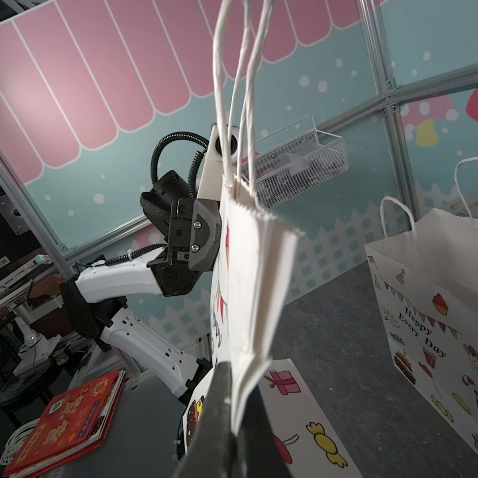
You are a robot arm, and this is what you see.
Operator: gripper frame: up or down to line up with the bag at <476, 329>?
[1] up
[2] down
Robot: [2]
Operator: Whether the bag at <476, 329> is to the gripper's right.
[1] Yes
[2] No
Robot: [1]
